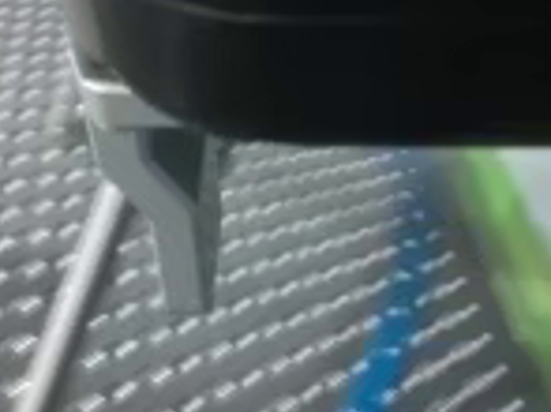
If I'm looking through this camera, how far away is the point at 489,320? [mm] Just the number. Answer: 443
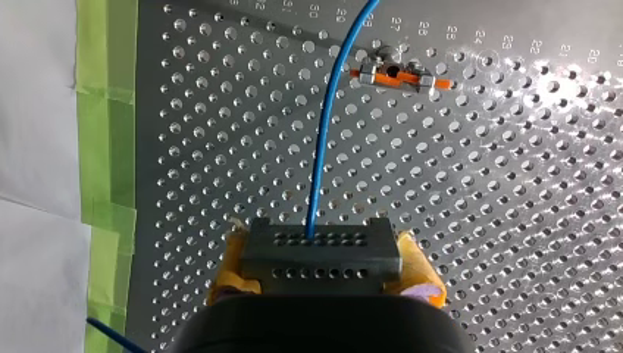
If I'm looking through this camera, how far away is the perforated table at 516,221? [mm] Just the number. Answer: 356
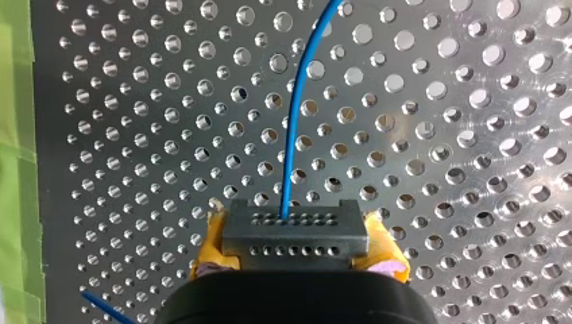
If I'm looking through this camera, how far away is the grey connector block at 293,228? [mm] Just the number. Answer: 120
